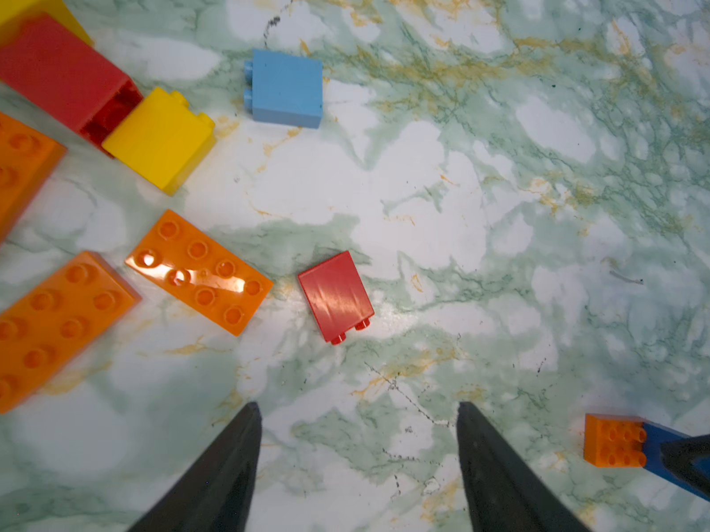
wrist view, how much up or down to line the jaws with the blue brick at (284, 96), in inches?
Up by 3.3 inches.
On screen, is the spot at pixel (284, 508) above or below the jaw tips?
Below.
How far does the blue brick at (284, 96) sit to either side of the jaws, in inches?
Left by 1.5 inches.
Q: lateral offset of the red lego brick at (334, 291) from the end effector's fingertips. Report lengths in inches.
Left by 0.4 inches.
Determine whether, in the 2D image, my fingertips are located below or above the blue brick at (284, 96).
Below.
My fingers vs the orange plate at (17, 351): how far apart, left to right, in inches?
Left by 5.8 inches.
